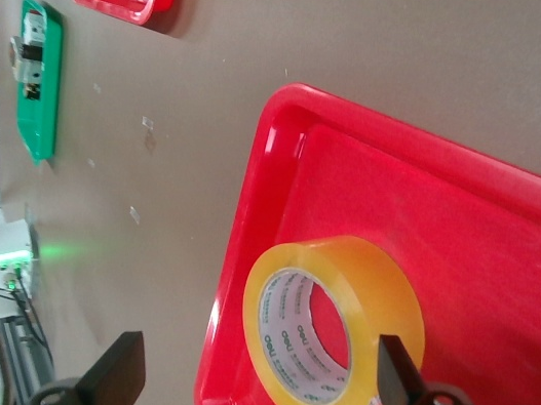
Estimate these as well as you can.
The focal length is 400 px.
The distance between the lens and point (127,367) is 13.8 cm.
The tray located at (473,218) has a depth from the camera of 19.9 cm.
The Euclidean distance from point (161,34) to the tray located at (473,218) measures 41.0 cm.
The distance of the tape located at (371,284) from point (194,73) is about 29.9 cm.
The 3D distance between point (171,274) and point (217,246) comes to 11.3 cm.
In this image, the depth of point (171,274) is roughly 47.8 cm.
